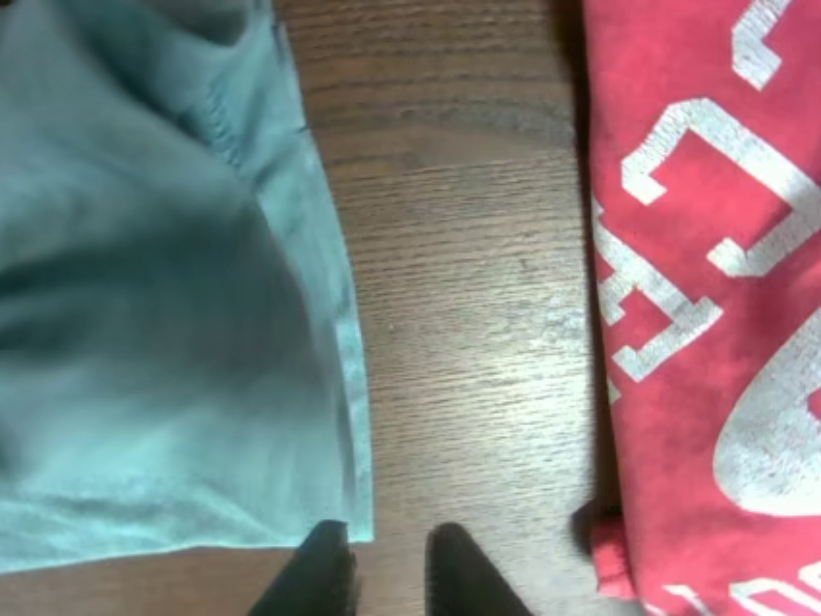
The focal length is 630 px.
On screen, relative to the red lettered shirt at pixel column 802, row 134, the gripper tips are lower.
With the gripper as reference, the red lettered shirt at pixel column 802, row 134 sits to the right.
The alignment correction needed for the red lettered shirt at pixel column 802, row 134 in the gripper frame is 97 millimeters right and 52 millimeters up.
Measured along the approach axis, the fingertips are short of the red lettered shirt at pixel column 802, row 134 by 79 millimeters.
